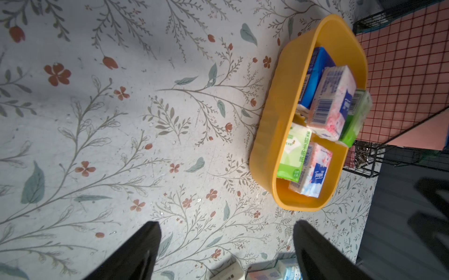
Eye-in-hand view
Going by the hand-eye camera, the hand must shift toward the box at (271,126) up.
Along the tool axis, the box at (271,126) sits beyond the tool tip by 0.128 meters.
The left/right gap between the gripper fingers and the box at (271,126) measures 0.062 meters right.
